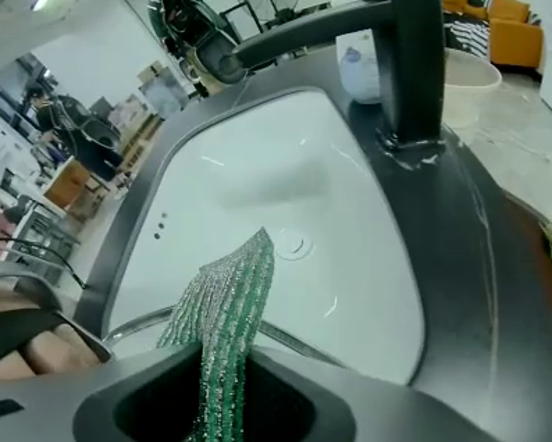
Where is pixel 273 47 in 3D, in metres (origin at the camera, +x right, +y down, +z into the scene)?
(0.004, -0.118, 0.125)

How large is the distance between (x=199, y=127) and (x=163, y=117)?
4.033 meters

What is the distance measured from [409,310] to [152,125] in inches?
170.49

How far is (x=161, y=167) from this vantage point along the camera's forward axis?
0.361 metres

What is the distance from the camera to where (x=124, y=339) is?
0.481 ft

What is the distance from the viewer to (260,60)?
133mm

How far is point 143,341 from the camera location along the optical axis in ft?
0.470

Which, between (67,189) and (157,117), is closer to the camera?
(67,189)

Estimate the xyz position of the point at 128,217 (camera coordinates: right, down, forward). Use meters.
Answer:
(-0.239, -0.010, 0.289)

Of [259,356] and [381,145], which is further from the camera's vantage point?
[381,145]

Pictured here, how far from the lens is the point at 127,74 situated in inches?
114.45

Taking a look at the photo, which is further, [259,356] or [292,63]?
[292,63]

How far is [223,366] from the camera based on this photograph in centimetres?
7.4

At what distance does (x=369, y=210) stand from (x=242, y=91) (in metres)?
0.423

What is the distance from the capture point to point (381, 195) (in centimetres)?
17.4

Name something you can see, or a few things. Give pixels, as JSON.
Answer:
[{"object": "black faucet", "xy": [401, 18]}, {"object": "dark counter", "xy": [498, 268]}, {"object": "white sink", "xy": [292, 192]}, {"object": "green scrub cloth", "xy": [230, 300]}]

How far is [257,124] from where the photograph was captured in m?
0.354

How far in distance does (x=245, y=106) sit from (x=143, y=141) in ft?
11.784
